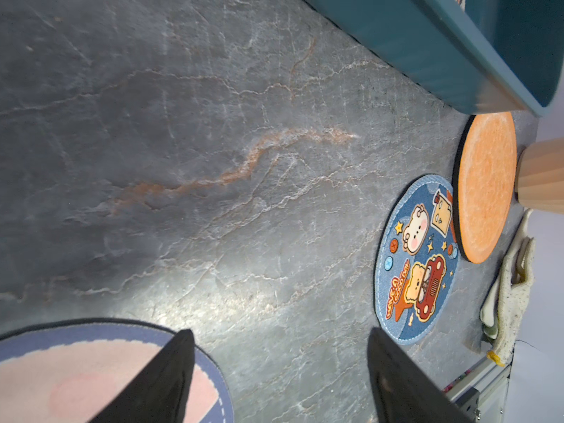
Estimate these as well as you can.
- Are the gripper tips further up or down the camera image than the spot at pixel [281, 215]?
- The gripper tips are further down in the camera image.
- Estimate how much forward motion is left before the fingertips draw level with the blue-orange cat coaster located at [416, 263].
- About 146 millimeters, forward only.
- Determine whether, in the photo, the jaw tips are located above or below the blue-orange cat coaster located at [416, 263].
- The jaw tips appear below the blue-orange cat coaster located at [416, 263] in the photo.
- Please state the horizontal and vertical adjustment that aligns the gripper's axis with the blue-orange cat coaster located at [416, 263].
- It's 158 millimeters to the right and 81 millimeters down.
